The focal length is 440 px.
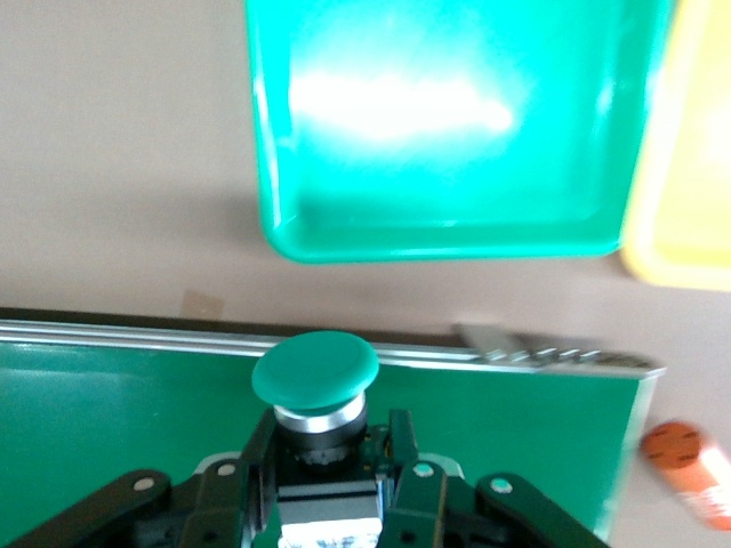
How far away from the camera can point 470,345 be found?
0.298m

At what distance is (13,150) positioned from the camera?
29.1cm

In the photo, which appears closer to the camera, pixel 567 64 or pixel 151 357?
pixel 151 357

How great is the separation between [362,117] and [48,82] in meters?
0.202

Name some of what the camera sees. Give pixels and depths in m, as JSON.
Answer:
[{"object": "green-capped button", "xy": [314, 377], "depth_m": 0.128}]

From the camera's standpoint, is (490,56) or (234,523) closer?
(234,523)

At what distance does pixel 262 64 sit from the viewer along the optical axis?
0.849ft

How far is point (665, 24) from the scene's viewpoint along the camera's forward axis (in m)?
0.262

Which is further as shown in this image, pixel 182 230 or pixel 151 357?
pixel 182 230

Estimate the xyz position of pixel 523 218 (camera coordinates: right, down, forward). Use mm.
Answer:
(110, -41, 313)

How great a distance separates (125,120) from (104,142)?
0.021 m

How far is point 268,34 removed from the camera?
0.261m

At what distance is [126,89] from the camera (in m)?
0.283

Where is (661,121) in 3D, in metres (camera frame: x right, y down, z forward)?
(0.185, -0.097, 0.276)

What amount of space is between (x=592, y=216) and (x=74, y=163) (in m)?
0.358

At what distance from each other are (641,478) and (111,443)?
416 mm

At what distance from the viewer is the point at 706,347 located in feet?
1.136

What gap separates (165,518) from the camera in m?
0.105
